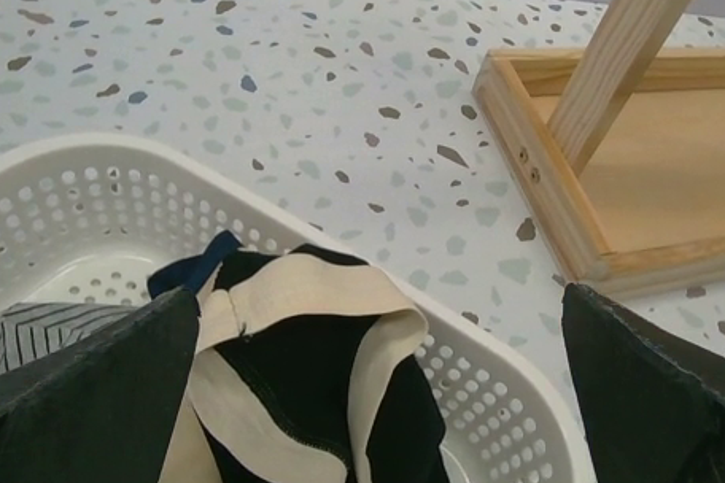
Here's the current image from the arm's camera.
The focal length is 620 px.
Prompt: Give me the fingertip distance to the white basket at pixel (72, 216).
Response: 29.7cm, roughly.

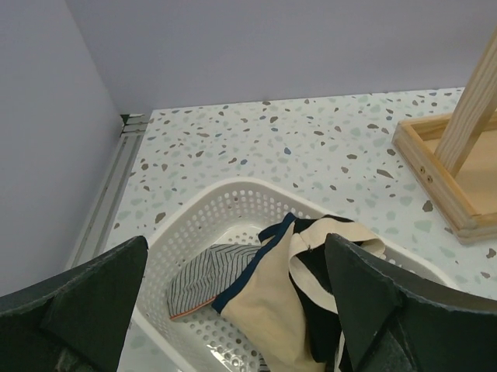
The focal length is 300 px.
Prompt: Give me the fingertip distance to the white basket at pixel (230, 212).
Response: 32.2cm, roughly.

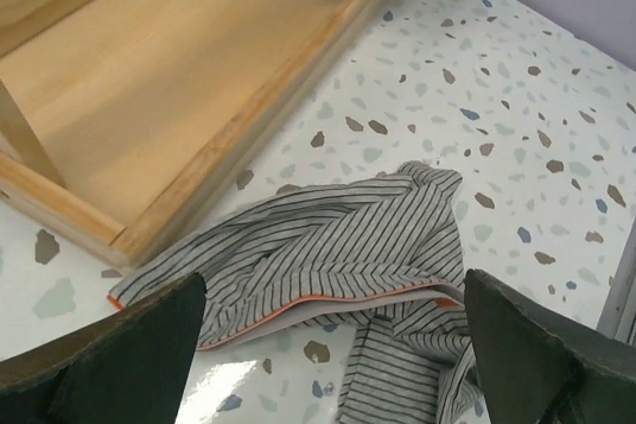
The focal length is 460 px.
Prompt: Give me the fingertip distance to the striped underwear.
Response: 18.9cm, roughly.

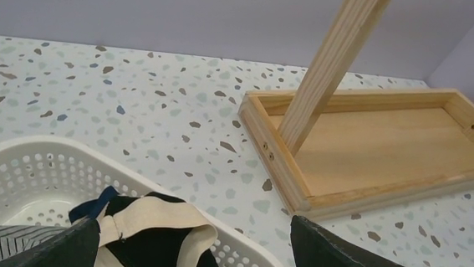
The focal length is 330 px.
Prompt: Give me the fingertip distance to the white basket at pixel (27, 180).
Response: 29.8cm, roughly.

